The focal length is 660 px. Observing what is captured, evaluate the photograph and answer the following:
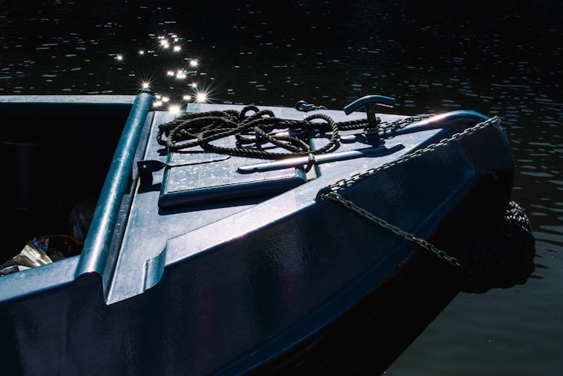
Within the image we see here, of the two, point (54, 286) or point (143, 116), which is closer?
point (54, 286)

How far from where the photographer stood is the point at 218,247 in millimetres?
3048

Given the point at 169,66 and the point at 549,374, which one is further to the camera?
the point at 169,66

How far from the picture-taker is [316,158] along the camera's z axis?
155 inches

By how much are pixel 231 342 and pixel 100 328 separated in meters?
0.63

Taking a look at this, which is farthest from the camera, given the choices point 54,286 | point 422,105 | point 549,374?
point 422,105

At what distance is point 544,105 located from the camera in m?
9.68

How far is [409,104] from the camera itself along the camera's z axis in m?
9.86

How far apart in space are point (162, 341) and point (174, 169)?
1.28 meters

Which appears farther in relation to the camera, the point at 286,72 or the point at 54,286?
the point at 286,72

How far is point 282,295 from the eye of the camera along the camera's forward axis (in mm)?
3250

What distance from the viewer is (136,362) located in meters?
2.97

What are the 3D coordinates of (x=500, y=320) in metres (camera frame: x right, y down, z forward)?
(1.67, 1.01, 5.02)

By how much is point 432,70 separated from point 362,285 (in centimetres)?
869

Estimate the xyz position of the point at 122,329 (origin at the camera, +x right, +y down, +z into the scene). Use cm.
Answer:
(-71, 63, 292)

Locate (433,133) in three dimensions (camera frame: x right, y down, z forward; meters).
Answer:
(0.95, -0.34, 4.12)

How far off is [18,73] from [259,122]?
819 centimetres

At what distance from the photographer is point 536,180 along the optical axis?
7311 millimetres

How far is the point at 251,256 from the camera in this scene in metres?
3.13

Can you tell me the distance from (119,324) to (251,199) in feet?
3.56

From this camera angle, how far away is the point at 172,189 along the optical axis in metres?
3.76

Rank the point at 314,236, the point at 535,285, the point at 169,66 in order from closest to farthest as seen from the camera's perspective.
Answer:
1. the point at 314,236
2. the point at 535,285
3. the point at 169,66

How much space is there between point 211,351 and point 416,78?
878 centimetres
